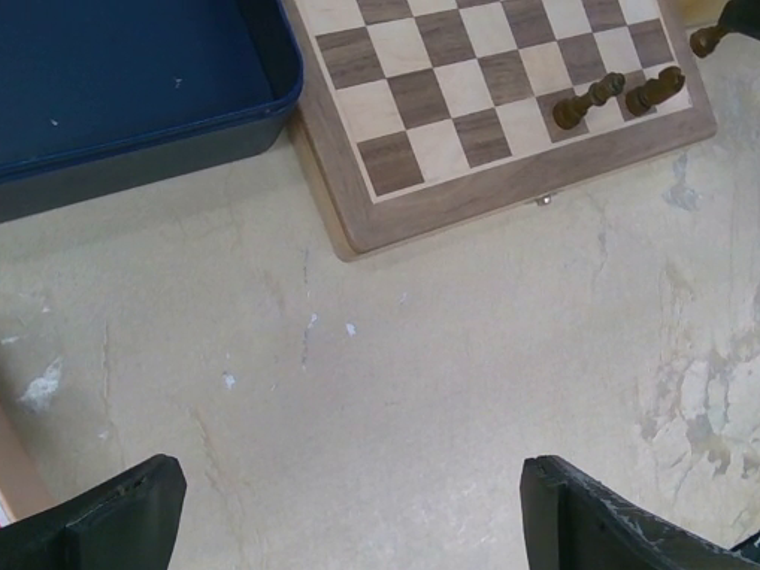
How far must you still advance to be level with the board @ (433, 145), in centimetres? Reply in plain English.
Measured along the approach axis, the fingertips are short of the board @ (433, 145) by 24.6 centimetres.
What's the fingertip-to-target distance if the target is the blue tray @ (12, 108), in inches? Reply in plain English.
The distance separating the blue tray @ (12, 108) from the fingertips is 10.6 inches.
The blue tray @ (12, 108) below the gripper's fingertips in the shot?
No.
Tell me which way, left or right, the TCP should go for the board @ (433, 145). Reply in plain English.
Aligning the TCP with the board @ (433, 145) requires a shift to the right.
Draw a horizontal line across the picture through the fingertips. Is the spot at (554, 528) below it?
Yes.
